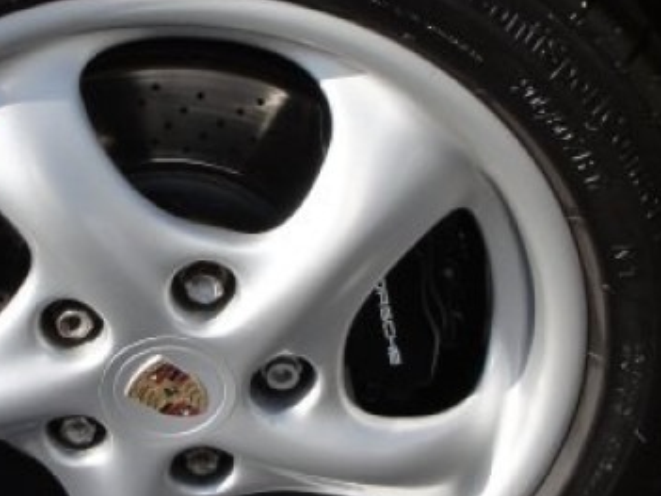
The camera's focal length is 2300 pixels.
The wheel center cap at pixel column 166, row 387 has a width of 0.07 meters.
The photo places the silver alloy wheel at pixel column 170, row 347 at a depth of 1.33 meters.
